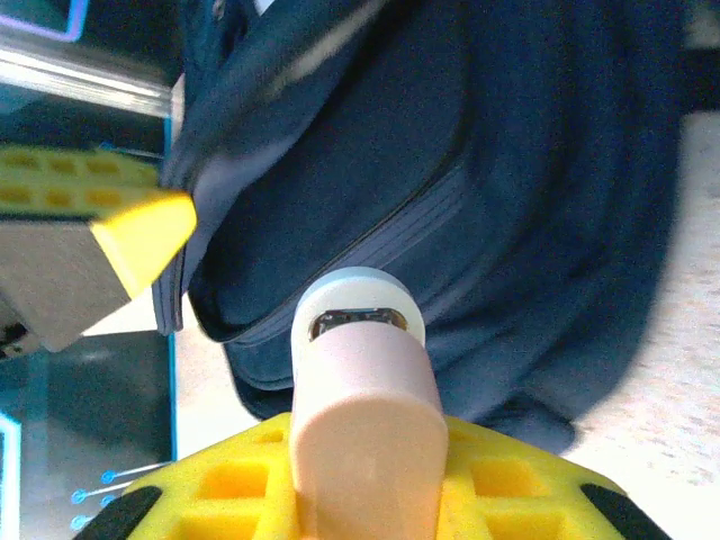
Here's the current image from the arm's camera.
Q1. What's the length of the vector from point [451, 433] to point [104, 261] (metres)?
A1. 0.119 metres

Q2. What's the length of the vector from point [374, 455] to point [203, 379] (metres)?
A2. 0.604 metres

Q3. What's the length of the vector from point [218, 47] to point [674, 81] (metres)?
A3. 0.266 metres

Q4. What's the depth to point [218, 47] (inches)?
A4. 11.7 inches

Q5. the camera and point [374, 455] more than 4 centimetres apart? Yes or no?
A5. Yes

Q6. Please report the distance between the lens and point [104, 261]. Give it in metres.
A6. 0.138 metres

